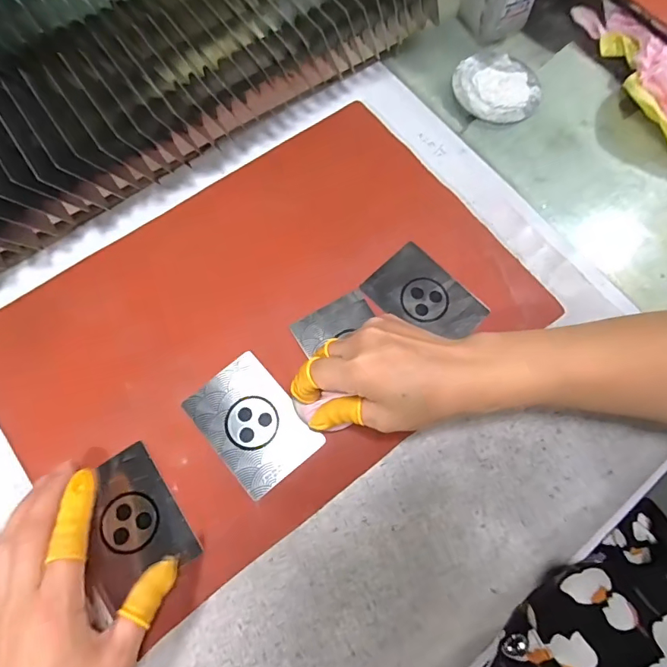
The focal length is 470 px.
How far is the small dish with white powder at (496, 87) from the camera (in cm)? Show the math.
Edge pixels: (451, 87), (540, 87)
Actual size ≈ 8.6 cm
Apparent size = 540 - 451 = 89 px
Distance = focal length · actual size / apparent size = 470 · 8.6 / 89 = 45.4 cm
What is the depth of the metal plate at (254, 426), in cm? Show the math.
Edge pixels: (215, 375), (294, 471)
Actual size ≈ 8.8 cm
Apparent size = √((294 - 215)² + (471 - 375)²) = 124 px
Distance = focal length · actual size / apparent size = 470 · 8.8 / 124 = 33.4 cm
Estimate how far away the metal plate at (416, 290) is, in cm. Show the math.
Edge pixels: (385, 262), (468, 335)
Actual size ≈ 8.7 cm
Apparent size = √((468 - 385)² + (335 - 262)²) = 111 px
Distance = focal length · actual size / apparent size = 470 · 8.7 / 111 = 36.8 cm
